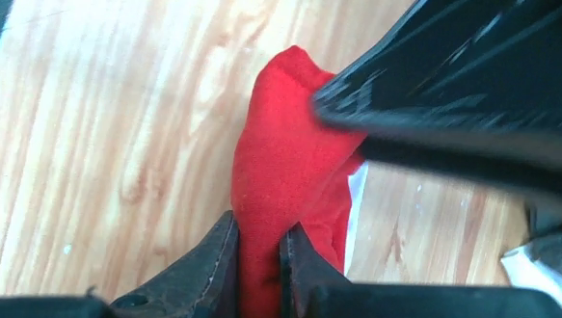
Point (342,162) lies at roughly 0.143 metres from the camera.
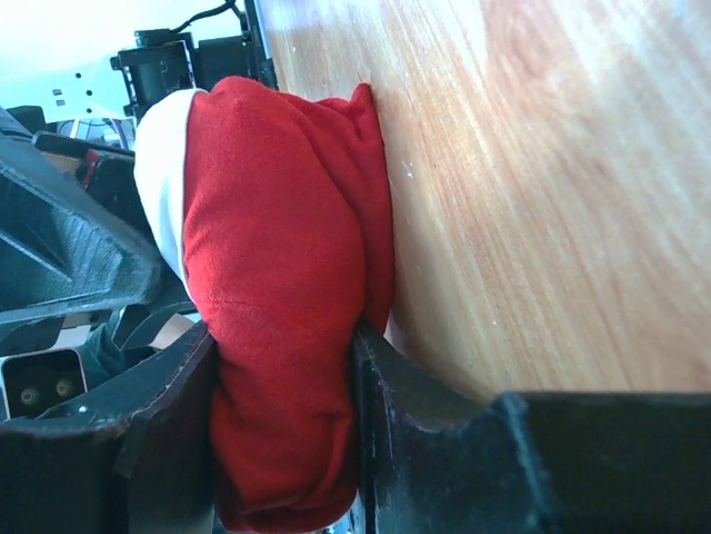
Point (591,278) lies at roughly 0.056 metres from the camera.
